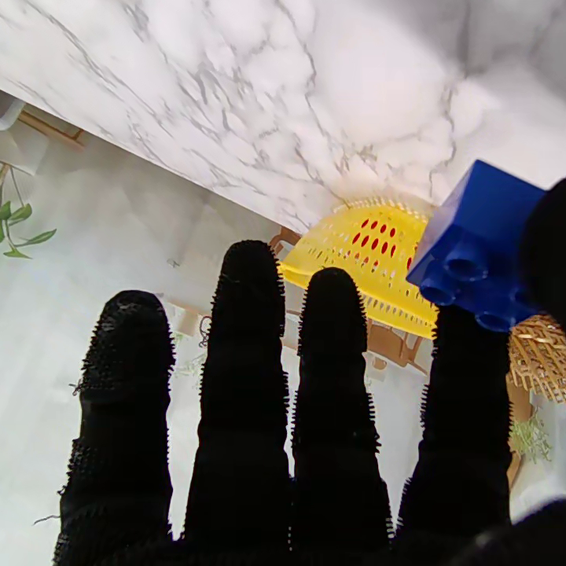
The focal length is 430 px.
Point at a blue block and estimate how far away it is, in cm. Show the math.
Location: (464, 273)
Opposite edges: (463, 308), (523, 180)
Size in pixels = √((523 − 463)² + (308 − 180)²) = 141 px
Physical size ≈ 2.9 cm
Distance = focal length × physical size ÷ size in pixels = 430 × 2.9 ÷ 141 = 8.8 cm
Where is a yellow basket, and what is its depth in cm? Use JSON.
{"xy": [362, 240], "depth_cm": 28.8}
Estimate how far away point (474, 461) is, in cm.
10.2
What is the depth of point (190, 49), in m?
0.208
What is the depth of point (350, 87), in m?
0.187
